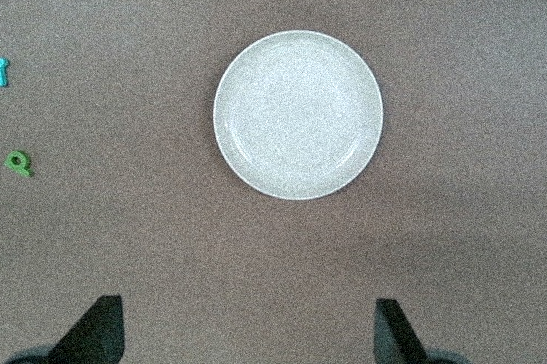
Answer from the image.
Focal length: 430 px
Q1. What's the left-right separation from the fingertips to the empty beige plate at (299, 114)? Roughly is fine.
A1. Estimate: 36 mm right.

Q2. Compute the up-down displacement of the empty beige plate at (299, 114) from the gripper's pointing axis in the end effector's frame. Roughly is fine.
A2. I'd say 64 mm up.

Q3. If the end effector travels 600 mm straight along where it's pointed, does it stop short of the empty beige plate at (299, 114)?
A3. Nope.

